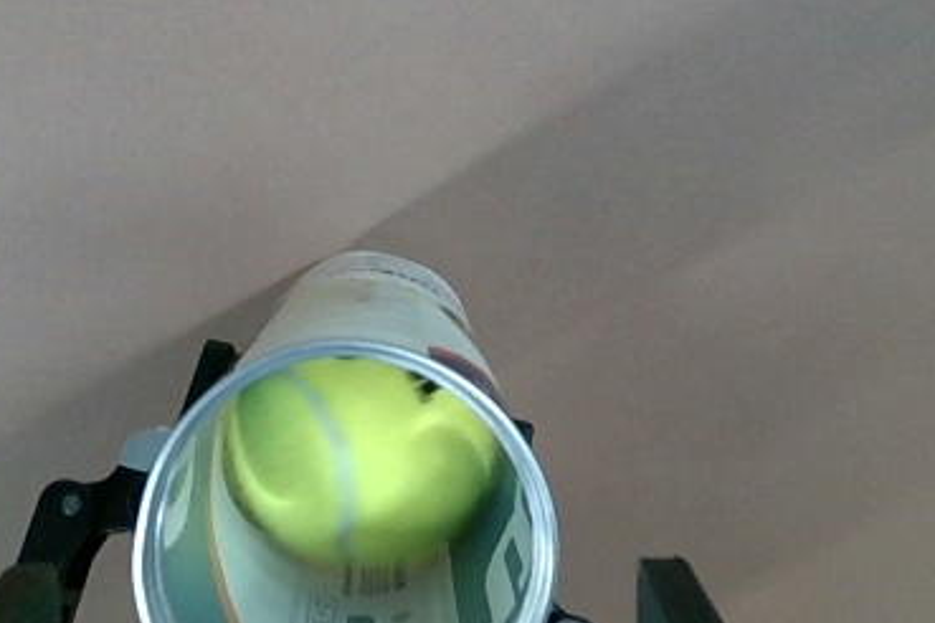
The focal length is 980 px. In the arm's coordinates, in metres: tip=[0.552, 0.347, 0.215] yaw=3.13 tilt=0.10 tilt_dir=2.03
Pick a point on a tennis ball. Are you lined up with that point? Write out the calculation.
Tennis ball: at (356, 459)
Going straight down, the gripper lands at: (352, 456)
Error right in the picture ≈ 0.000 m
Error up in the picture ≈ 0.000 m
Picture right, in the arm's axes = (cos(yaw), sin(yaw)) = (cos(3.13), sin(3.13)) = (-1.000, 0.012)
Picture up, in the arm's axes = (-sin(yaw), cos(yaw)) = (-0.012, -1.000)
Move = error right × picture right + error up × picture up = 0.000 × (-1.000, 0.012) + 0.000 × (-0.012, -1.000) = (0.000, 0.000) m
Target = tip + move = (0.552, 0.347) + (0.000, 0.000) = (0.552, 0.347) m
Length of the move = √(0.000² + 0.000²) = 0.000 m
Lined up (within 0.02 m)? 0.000 < 0.02, so yes
